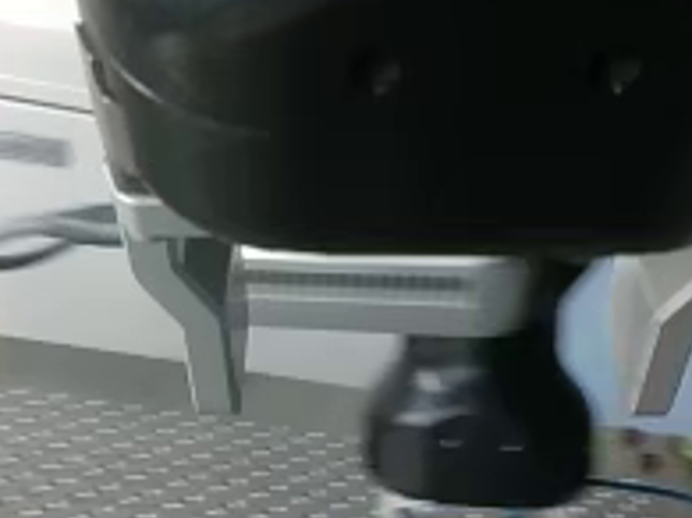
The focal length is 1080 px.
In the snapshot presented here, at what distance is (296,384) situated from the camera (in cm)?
64.1

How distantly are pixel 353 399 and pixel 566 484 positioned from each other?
0.328 m

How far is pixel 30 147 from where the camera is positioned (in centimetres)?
104.7

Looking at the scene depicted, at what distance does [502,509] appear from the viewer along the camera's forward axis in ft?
1.046

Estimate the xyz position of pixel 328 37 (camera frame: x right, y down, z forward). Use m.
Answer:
(-0.001, -0.016, 0.078)

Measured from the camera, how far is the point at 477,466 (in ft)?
1.020

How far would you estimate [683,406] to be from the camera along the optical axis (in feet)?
2.348

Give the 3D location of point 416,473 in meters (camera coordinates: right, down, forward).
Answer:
(0.021, 0.064, 0.316)

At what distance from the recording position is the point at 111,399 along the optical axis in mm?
585

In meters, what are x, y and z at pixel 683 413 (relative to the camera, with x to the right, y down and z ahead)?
(0.224, 0.103, 0.711)

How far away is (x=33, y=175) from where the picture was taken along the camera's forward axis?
1.053 m

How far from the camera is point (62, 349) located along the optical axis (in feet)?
2.062

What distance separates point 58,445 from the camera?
1.744ft
